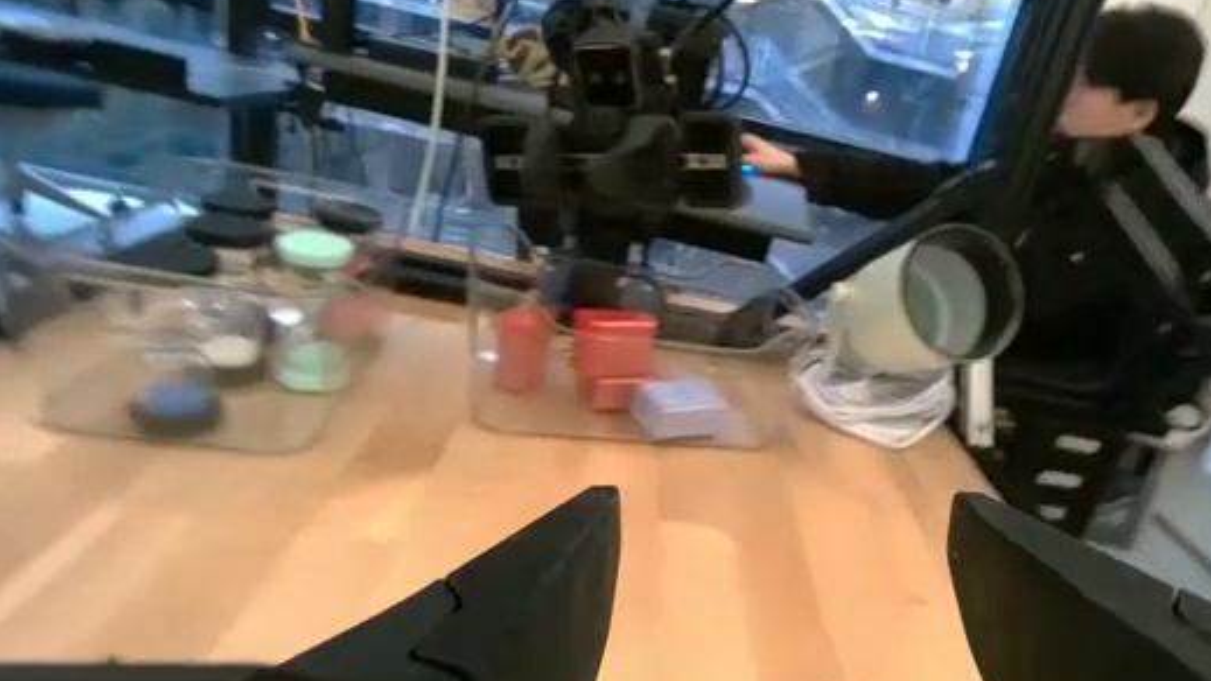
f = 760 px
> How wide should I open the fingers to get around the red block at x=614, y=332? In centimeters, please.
about 5.9 centimeters
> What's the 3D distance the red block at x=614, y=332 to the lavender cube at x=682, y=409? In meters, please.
about 0.076 meters
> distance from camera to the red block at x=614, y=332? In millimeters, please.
about 557 millimeters
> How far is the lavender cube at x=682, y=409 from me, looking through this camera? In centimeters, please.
about 56.4 centimeters
